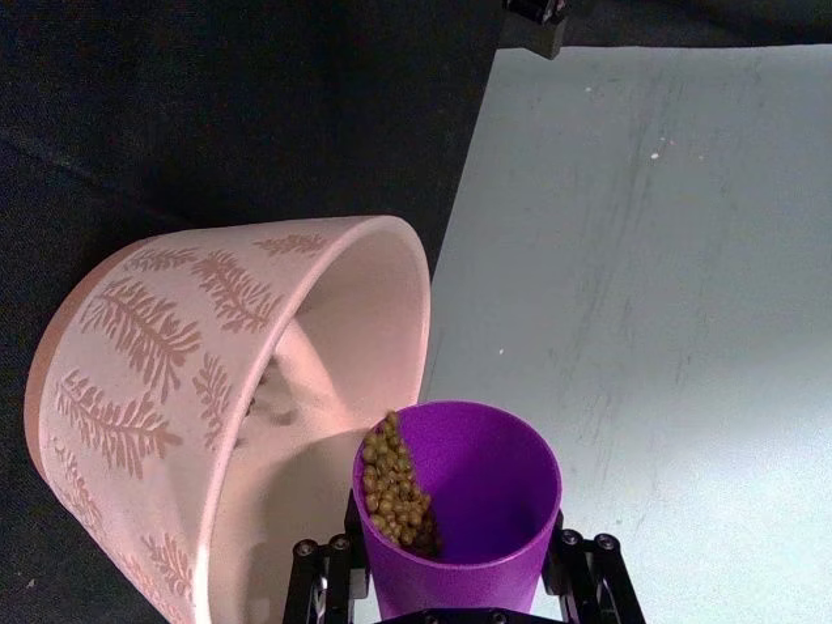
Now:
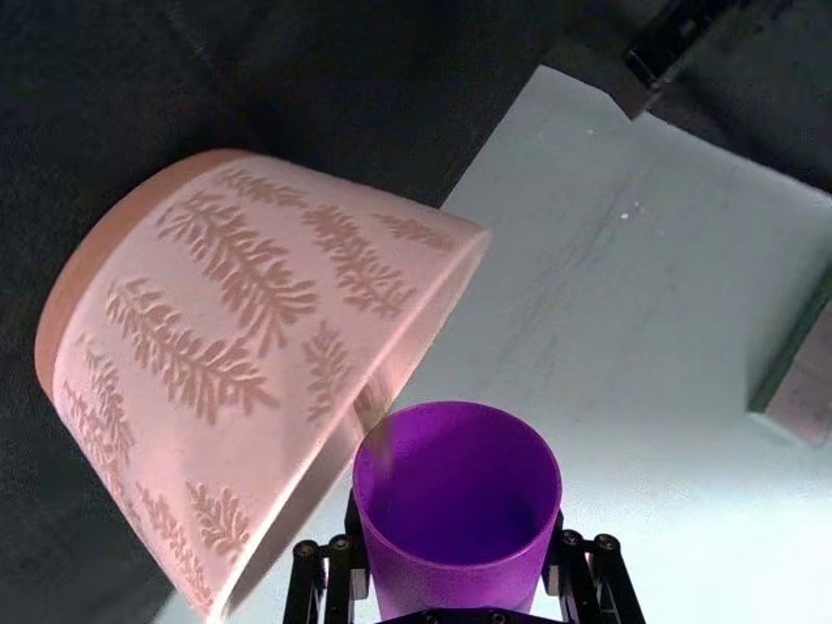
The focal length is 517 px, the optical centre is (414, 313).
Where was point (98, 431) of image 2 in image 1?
[83, 515]
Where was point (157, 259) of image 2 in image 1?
[83, 350]
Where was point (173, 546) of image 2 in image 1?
[157, 599]
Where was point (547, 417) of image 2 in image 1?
[649, 386]
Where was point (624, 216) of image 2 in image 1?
[654, 156]
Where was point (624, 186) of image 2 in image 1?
[643, 127]
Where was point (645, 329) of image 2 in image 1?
[721, 260]
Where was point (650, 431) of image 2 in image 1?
[770, 364]
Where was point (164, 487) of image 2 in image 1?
[130, 548]
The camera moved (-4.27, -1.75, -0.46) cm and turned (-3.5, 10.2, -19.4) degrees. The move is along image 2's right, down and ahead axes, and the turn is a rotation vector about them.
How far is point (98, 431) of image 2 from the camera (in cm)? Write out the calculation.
In image 1: (83, 515)
Lens distortion: small
Corrected for the turn = (83, 515) rotated by (3.5, -10.2, 19.4) degrees = (-110, 355)
Shift in x = -110 - 98 = -208 px
Pixels from centre = -110 - 414 = -524 px
Depth = (focal length × move right - pixels from centre × move ahead) / shift = (517 × (-4.27) - (-524) × (-0.46)) / (-208) = (-2207.59 - 241.04) / (-208) = -2448.63 / (-208) = 11.8 cm
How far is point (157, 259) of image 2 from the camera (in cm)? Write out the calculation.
In image 1: (83, 350)
Lens distortion: small
Corrected for the turn = (83, 350) rotated by (3.5, -10.2, 19.4) degrees = (-52, 176)
Shift in x = -52 - 157 = -209 px
Pixels from centre = -52 - 414 = -466 px
Depth = (focal length × move right - pixels from centre × move ahead) / shift = (517 × (-4.27) - (-466) × (-0.46)) / (-209) = (-2207.59 - 214.36) / (-209) = -2421.95 / (-209) = 11.6 cm
